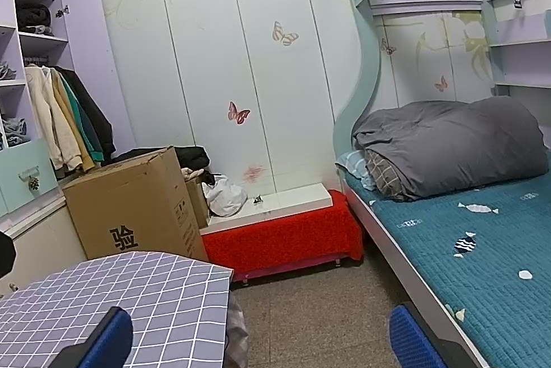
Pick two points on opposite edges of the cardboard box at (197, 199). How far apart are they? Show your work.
Physical span ≈ 25.1 cm
Edges: (192, 178), (205, 226)
Span in the image = √((205 - 192)² + (226 - 178)²) = 50 px
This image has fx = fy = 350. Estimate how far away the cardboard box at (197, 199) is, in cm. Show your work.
Distance = focal length · physical span / span in the image = 350 · 25.1 / 50 = 175.7 cm
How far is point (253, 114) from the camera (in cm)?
190.1
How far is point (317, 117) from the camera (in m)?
1.90
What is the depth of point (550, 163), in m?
1.30
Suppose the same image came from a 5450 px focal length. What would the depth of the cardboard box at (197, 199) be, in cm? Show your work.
Distance = focal length · physical span / span in the image = 5450 · 25.1 / 50 = 2735.9 cm
